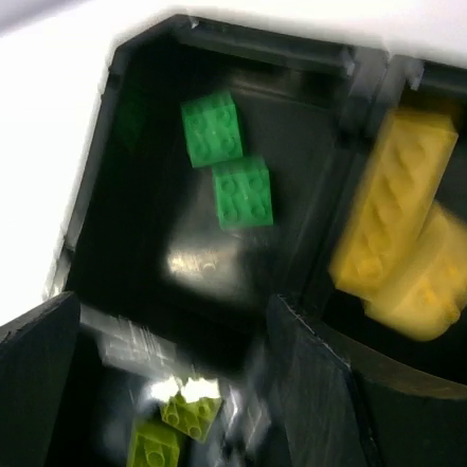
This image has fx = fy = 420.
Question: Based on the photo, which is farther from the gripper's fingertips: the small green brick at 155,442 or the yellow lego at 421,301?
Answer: The small green brick

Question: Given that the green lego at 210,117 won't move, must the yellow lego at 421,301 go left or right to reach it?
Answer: Left

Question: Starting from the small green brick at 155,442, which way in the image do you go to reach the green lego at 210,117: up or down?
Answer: Up

